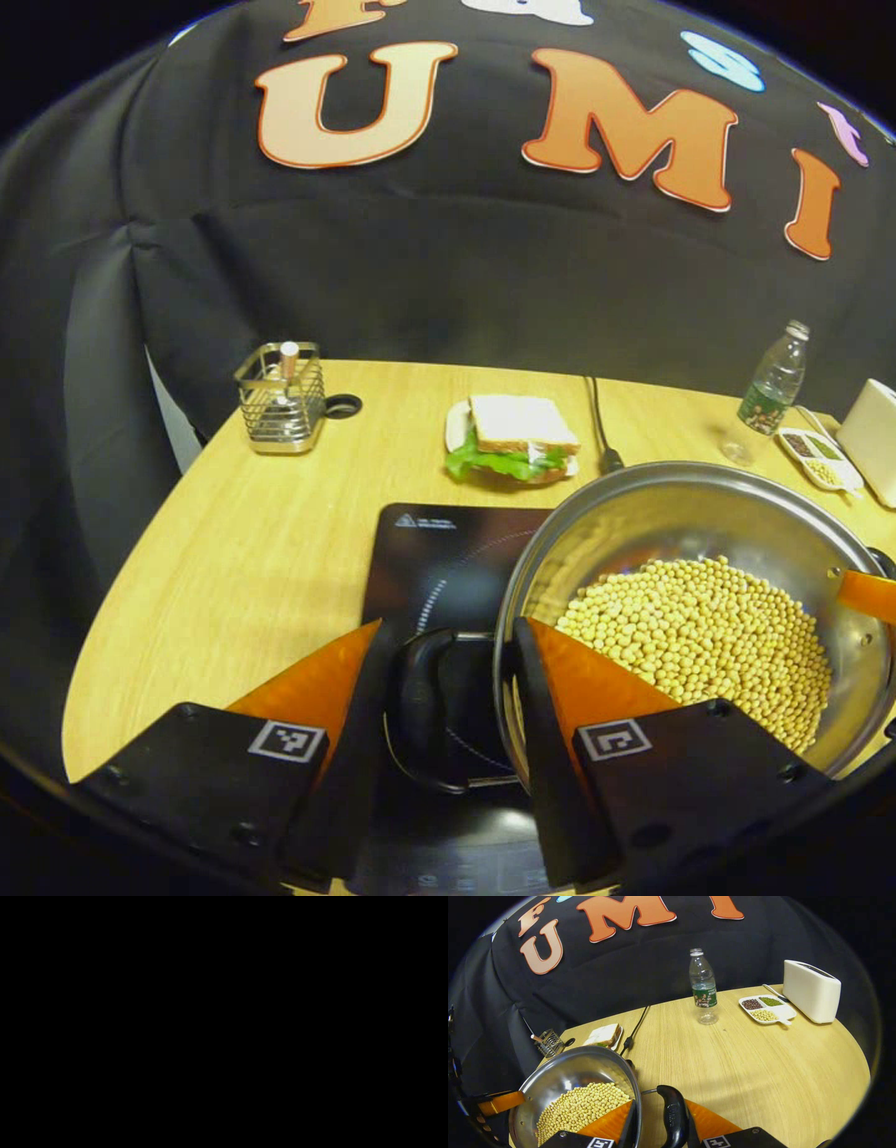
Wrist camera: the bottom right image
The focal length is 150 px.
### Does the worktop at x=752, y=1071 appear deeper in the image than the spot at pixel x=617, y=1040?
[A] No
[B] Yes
A

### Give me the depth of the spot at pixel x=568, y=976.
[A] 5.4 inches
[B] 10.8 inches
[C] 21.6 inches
C

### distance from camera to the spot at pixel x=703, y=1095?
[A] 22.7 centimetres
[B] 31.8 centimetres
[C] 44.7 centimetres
A

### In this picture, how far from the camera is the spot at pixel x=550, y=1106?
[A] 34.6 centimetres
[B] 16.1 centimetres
B

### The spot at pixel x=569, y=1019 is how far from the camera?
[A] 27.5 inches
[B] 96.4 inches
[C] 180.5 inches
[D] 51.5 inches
A

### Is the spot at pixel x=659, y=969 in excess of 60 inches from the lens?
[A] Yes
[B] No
B

